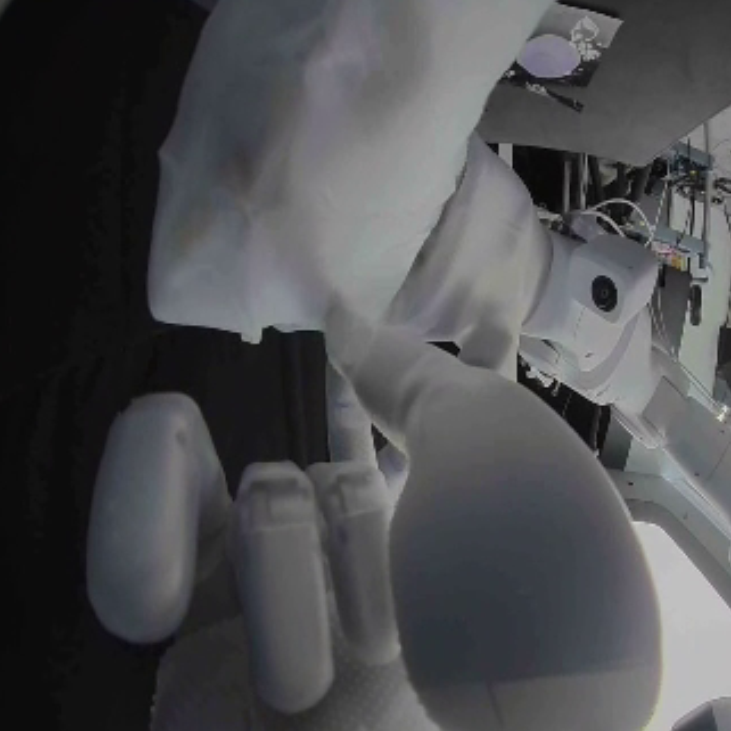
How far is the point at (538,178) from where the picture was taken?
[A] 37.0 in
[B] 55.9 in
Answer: B
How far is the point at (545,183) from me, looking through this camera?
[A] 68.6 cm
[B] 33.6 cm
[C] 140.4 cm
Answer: C
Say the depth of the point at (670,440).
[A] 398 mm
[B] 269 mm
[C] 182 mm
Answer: B
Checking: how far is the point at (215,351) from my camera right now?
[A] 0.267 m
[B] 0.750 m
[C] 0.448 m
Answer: B
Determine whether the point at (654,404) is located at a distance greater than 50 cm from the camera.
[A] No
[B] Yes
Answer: A
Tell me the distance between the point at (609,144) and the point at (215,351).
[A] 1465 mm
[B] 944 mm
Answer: B
